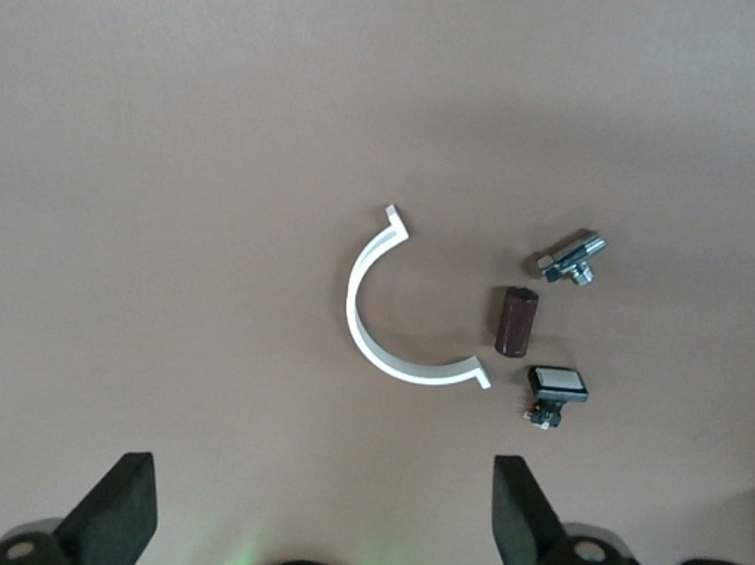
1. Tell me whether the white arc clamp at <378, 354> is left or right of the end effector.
right
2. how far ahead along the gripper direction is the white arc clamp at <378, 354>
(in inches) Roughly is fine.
roughly 15 in
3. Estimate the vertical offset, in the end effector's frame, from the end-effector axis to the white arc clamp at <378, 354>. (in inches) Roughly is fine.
2 in down
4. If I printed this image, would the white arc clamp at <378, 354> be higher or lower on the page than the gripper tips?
higher
